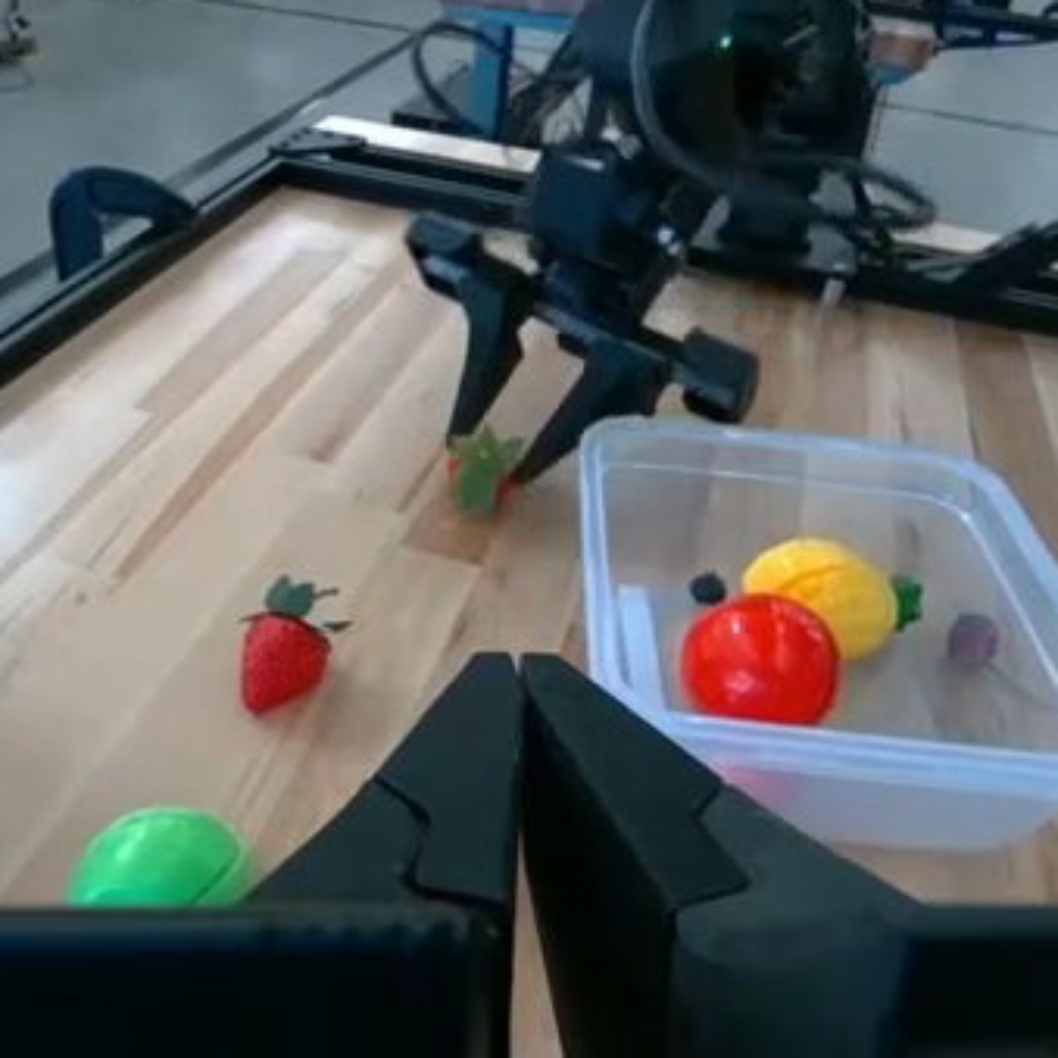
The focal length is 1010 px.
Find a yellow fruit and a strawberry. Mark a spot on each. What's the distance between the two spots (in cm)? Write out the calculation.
Yellow fruit: pixel (803, 569), depth ≈ 39.0 cm
Strawberry: pixel (285, 656), depth ≈ 36.5 cm
Difference across the image ≈ 19.8 cm
Depth difference = 39.0 - 36.5 = 2.5 cm
Straight-line distance = √(difference across the image² + depth difference²) = √(19.8² + 2.5²) = 20.0 cm
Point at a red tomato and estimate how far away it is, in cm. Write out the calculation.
Position in the image: (763, 663)
Edges: (683, 646), (837, 669)
Apparent span = √((837 - 683)² + (669 - 646)²) = 156 px
Physical span ≈ 5.4 cm
Distance = focal length × physical span / apparent span = 1010 × 5.4 / 156 = 35.0 cm
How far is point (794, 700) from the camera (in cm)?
35.0
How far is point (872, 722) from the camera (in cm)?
38.5
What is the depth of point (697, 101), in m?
0.408
